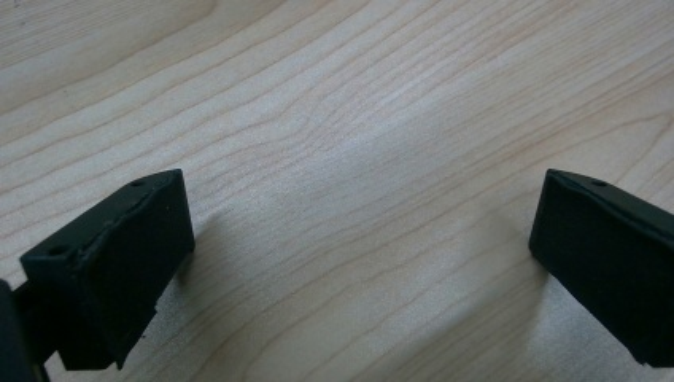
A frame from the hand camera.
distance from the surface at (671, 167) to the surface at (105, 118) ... 18.3 cm.
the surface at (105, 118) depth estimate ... 11.2 cm.
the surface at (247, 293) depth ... 9.3 cm.
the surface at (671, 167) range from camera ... 10.9 cm.
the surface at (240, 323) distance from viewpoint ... 9.0 cm.
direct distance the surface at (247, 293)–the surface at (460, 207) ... 6.6 cm.
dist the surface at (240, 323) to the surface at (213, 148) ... 5.3 cm.
